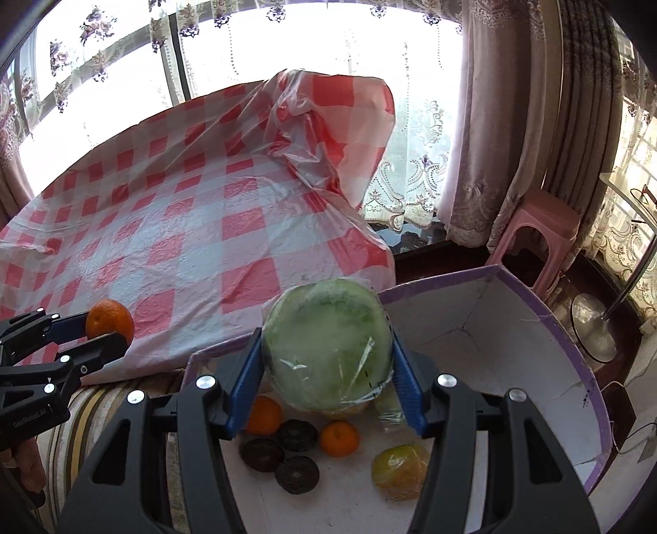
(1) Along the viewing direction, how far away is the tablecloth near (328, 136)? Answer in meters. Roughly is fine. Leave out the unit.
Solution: 0.31
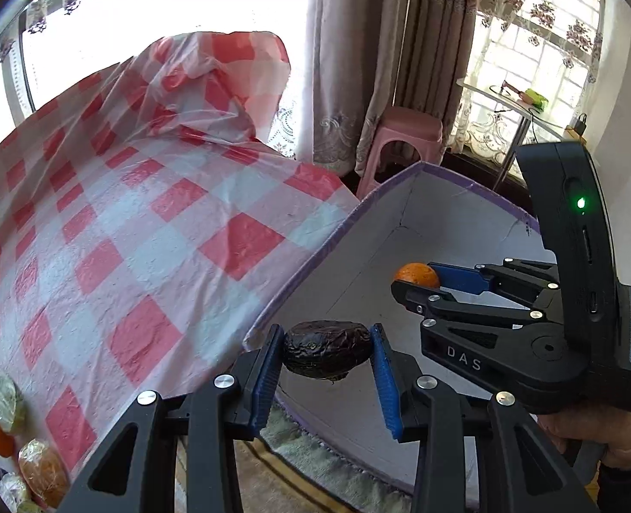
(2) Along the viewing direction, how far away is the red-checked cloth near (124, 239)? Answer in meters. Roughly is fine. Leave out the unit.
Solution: 0.22
